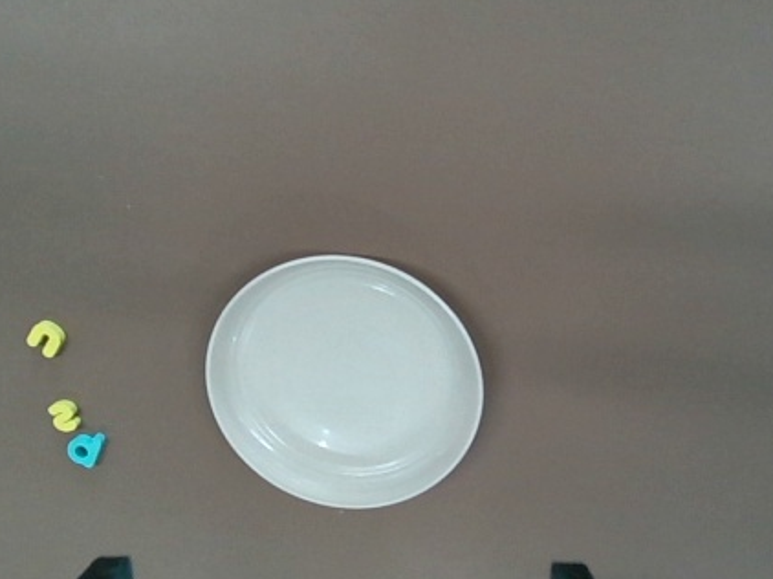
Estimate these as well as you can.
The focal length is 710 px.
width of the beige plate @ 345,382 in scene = 20 centimeters
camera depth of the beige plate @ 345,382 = 52 centimeters
